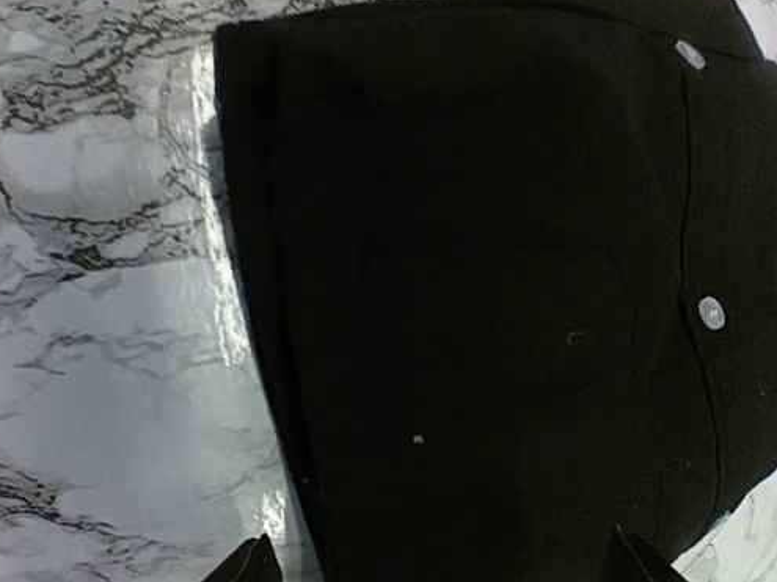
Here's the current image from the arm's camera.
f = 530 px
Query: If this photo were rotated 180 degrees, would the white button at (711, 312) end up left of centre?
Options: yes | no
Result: yes
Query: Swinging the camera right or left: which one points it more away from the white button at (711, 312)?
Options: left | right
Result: left
